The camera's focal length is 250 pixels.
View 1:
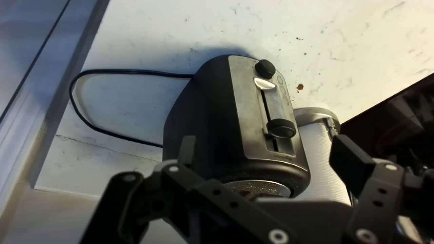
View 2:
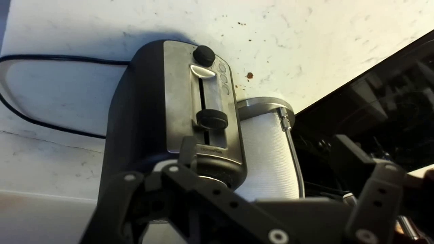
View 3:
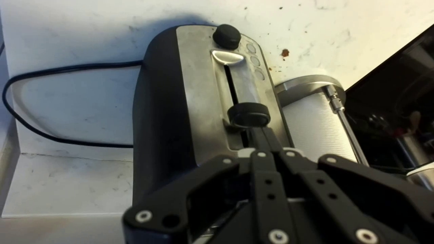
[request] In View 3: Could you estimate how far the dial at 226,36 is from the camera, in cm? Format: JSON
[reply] {"result_cm": 24.9}
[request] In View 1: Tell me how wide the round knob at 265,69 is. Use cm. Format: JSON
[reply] {"result_cm": 2.7}
